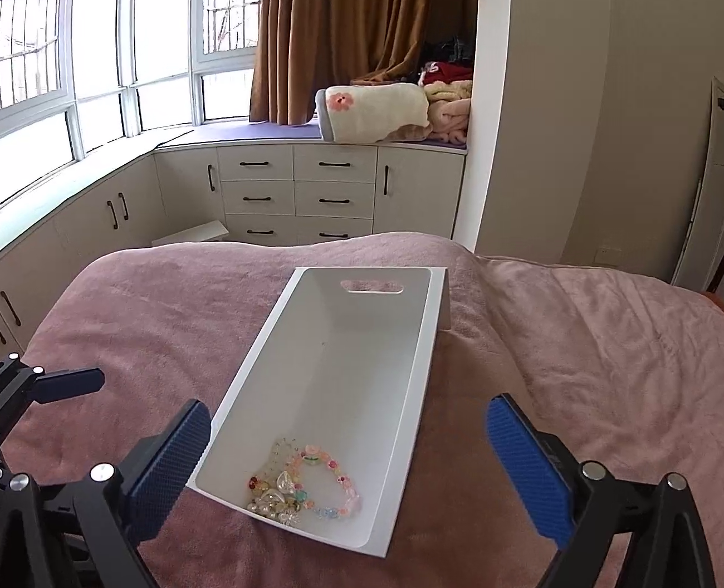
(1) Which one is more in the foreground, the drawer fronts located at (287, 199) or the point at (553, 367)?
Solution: point at (553, 367)
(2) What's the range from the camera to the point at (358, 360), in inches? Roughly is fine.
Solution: 17
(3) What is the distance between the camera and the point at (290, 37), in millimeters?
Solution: 1317
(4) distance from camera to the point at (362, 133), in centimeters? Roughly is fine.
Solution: 125
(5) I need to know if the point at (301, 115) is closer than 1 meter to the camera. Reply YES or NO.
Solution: NO
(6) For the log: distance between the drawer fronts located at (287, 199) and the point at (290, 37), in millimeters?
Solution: 863
